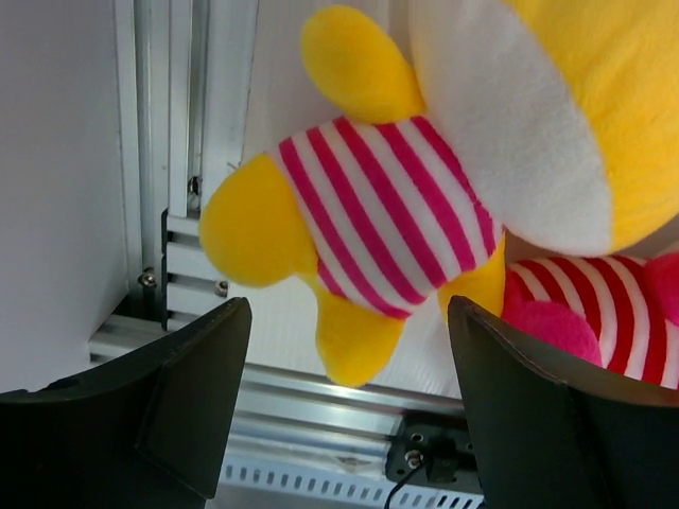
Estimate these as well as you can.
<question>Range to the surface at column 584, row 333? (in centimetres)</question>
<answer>15.0</answer>
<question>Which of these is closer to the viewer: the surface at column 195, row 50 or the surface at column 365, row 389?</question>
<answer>surface at column 195, row 50</answer>
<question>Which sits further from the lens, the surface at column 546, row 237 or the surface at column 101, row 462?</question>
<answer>surface at column 546, row 237</answer>
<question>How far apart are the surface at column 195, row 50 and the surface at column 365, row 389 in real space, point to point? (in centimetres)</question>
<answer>22.0</answer>
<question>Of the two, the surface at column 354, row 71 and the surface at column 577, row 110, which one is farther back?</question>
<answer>surface at column 354, row 71</answer>
